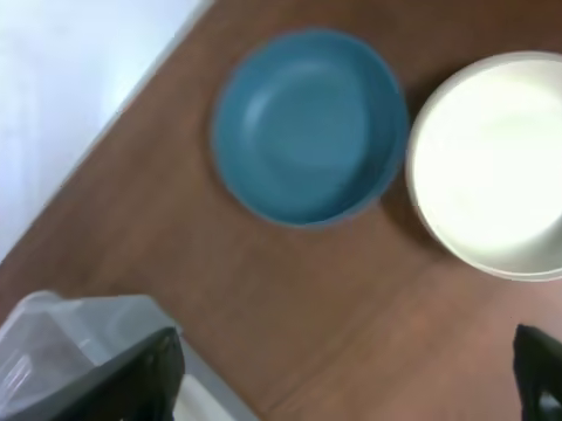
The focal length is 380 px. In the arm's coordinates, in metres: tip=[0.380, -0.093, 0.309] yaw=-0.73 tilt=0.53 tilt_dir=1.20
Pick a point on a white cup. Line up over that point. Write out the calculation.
White cup: pixel (528, 165)
Spot straight below the gripper: (402, 261)
Offset right in the picture: about 0.129 m
Offset up in the picture: about 0.101 m
Picture right, in the arm's axes = (cos(yaw), sin(yaw)) = (cos(-0.73), sin(-0.73)) = (0.745, -0.667)
Picture up, in the arm's axes = (-sin(yaw), cos(yaw)) = (0.667, 0.745)
Move = offset right * picture right + offset up * picture up = 0.129 * (0.745, -0.667) + 0.101 * (0.667, 0.745) = (0.163, -0.011) m
New position = tip + move = (0.380, -0.093) + (0.163, -0.011) = (0.543, -0.104) m
Length of the move = sqrt(0.163^2 + (-0.011)^2) = 0.163 m
Already lined up (within 0.02 m)? 0.163 >= 0.02, so no
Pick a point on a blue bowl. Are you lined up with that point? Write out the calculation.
Blue bowl: pixel (310, 133)
Spot straight below the gripper: (402, 261)
Offset right in the picture: about -0.102 m
Offset up in the picture: about 0.144 m
Picture right, in the arm's axes = (cos(yaw), sin(yaw)) = (cos(-0.73), sin(-0.73)) = (0.745, -0.667)
Picture up, in the arm's axes = (-sin(yaw), cos(yaw)) = (0.667, 0.745)
Move = offset right * picture right + offset up * picture up = -0.102 * (0.745, -0.667) + 0.144 * (0.667, 0.745) = (0.020, 0.175) m
New position = tip + move = (0.380, -0.093) + (0.020, 0.175) = (0.400, 0.082) m
Length of the move = sqrt(0.020^2 + 0.175^2) = 0.176 m
Lined up (within 0.02 m)? 0.176 >= 0.02, so no
